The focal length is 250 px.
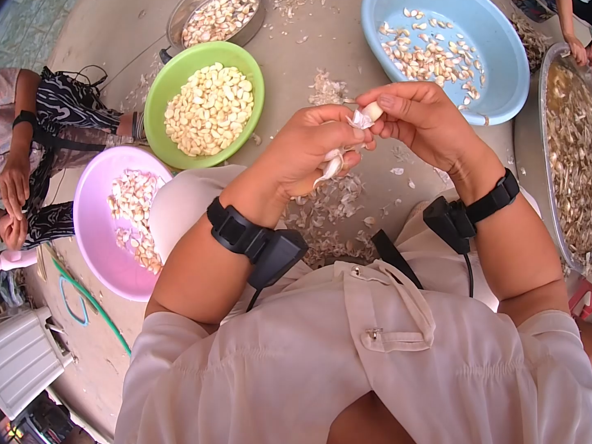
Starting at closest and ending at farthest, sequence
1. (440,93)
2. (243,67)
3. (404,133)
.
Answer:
(440,93), (404,133), (243,67)

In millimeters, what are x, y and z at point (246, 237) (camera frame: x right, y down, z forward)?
(-48, 15, 236)

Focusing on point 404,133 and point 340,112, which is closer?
point 340,112

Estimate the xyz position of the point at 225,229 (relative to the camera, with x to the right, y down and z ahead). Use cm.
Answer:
(-6.6, 0.7, 23.0)

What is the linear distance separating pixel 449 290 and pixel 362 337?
22.2cm

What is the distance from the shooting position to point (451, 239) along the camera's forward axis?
23.8cm

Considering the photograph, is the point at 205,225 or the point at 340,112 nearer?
the point at 340,112

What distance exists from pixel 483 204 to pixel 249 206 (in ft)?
0.768

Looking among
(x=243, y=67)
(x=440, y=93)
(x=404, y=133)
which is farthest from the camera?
(x=243, y=67)

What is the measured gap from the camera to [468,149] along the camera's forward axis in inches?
7.26

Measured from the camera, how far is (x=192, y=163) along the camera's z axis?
59.2cm

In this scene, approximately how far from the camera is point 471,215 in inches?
8.57

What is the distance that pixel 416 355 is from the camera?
0.461 ft

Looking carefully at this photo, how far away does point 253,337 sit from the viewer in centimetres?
17.1

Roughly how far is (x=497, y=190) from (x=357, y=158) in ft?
0.488

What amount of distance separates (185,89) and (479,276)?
2.578 ft

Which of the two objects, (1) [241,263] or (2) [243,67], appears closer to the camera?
(1) [241,263]

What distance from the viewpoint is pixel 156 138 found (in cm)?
58.2

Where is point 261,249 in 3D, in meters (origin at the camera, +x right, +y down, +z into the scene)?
(-0.034, 0.026, 0.241)

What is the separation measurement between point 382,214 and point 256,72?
1.578 ft

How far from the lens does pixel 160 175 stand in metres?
0.554

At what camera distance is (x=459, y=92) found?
1.769ft

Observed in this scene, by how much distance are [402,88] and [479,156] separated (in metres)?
0.099
